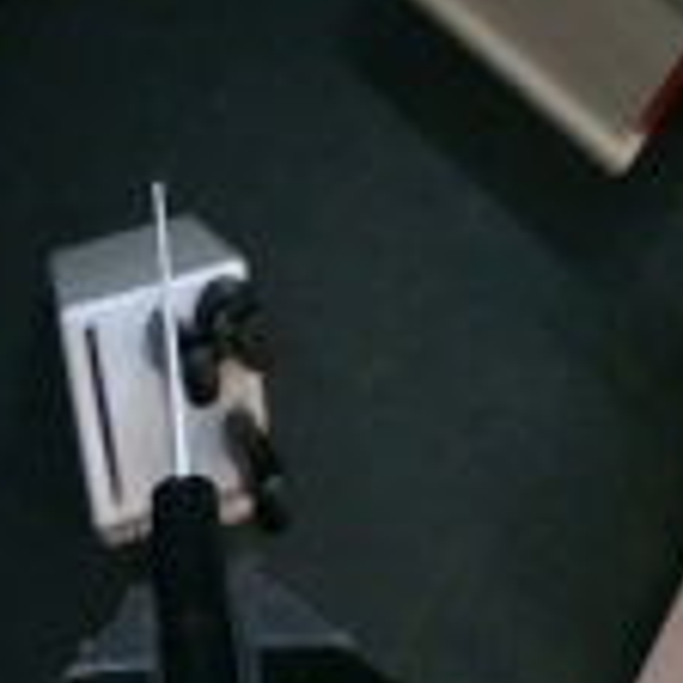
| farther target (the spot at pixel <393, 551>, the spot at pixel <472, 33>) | the spot at pixel <472, 33> |
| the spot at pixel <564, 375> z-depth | 49.7 cm |
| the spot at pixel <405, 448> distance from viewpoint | 47.7 cm |
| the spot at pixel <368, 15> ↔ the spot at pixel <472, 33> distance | 5.5 cm |
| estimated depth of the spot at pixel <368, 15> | 53.6 cm |
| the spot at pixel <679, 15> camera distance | 46.4 cm |
